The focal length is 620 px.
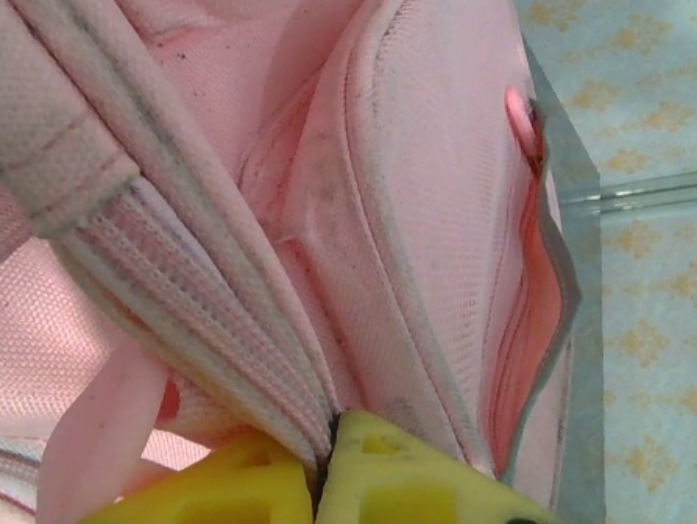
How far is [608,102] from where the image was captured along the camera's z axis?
0.70 m

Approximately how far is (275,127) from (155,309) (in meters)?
0.06

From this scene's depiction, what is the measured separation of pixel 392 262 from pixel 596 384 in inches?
26.40

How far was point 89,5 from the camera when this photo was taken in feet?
0.20

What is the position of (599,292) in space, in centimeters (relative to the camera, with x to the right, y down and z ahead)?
(32.8, 3.9, 81.9)

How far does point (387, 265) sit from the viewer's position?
10.5cm

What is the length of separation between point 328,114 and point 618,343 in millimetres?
779

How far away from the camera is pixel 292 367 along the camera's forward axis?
79 millimetres

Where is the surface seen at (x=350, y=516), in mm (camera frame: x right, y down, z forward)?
(0, 27, 66)

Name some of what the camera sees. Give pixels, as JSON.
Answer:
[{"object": "student bag", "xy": [421, 211]}]

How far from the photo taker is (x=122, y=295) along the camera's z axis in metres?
0.07

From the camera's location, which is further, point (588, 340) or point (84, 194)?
point (588, 340)

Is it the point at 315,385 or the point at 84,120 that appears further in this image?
the point at 315,385

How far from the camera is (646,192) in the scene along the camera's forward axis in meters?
0.83

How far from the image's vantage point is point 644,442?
0.74 m

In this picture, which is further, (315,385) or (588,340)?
(588,340)

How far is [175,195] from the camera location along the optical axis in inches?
2.75

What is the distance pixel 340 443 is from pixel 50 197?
0.154 feet
